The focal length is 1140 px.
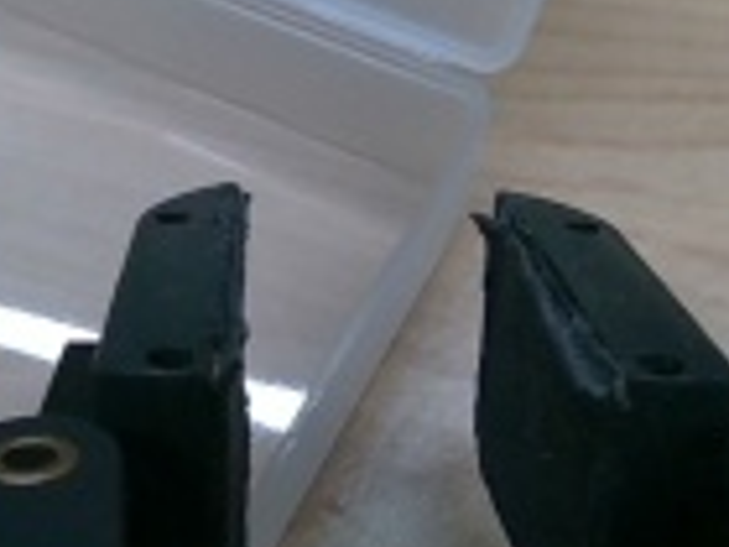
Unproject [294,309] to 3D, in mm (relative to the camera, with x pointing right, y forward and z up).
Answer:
(-8, 131, -4)

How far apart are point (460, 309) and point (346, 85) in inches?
1.26

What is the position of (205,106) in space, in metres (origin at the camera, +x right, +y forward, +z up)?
(-0.021, 0.146, 0.022)

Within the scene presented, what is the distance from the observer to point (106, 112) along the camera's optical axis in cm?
14.5

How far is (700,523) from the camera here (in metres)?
0.08

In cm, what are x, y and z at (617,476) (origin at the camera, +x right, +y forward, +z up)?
(1.6, 7.5, -1.3)

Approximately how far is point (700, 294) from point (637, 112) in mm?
26

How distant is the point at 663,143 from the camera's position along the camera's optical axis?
14.3 cm

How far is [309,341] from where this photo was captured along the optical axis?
12.9cm

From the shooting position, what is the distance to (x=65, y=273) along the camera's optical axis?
13.3cm

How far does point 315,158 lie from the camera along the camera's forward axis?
142 mm

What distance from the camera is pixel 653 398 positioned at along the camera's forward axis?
0.239 feet

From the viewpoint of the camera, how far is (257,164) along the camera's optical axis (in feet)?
0.47

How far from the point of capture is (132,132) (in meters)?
0.14
